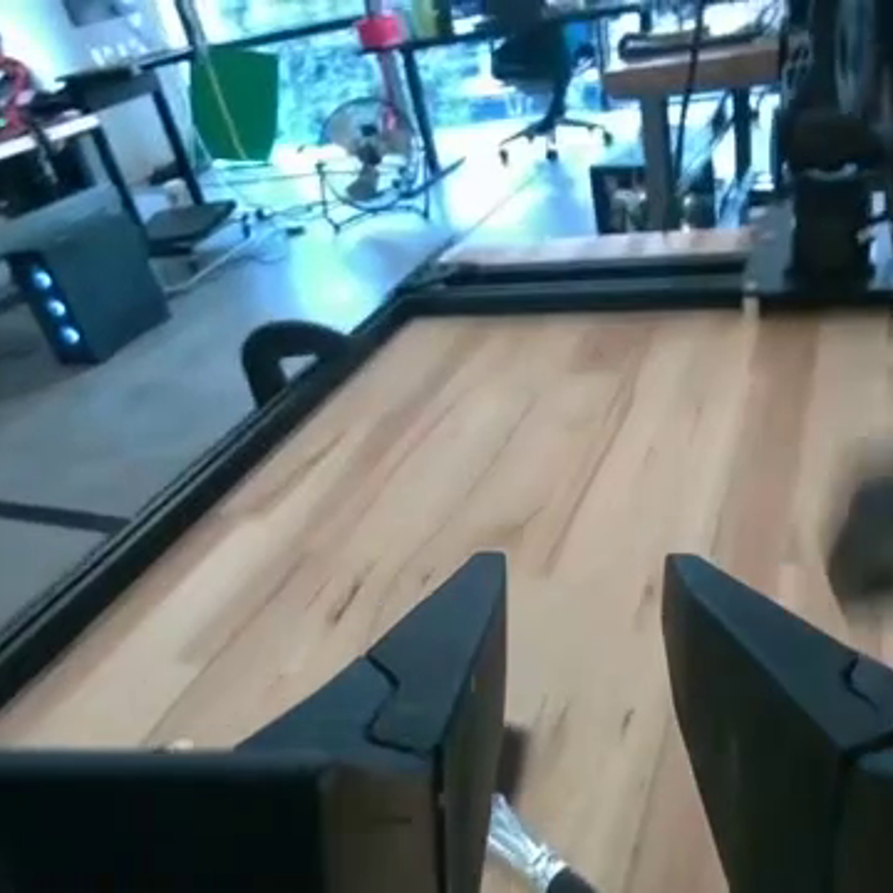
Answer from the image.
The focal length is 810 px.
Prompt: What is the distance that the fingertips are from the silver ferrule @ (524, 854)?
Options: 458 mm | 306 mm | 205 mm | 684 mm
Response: 205 mm

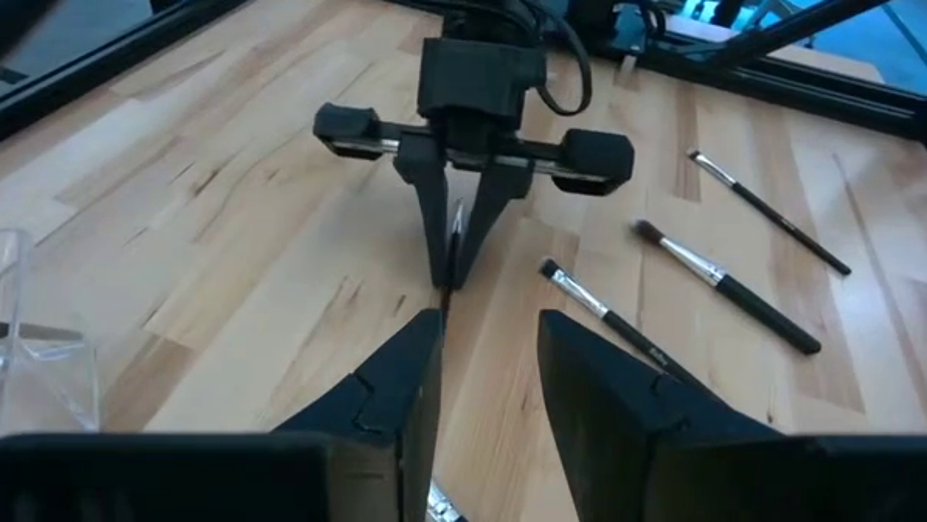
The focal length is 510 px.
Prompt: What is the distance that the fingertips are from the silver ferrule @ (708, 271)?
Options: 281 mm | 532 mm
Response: 281 mm

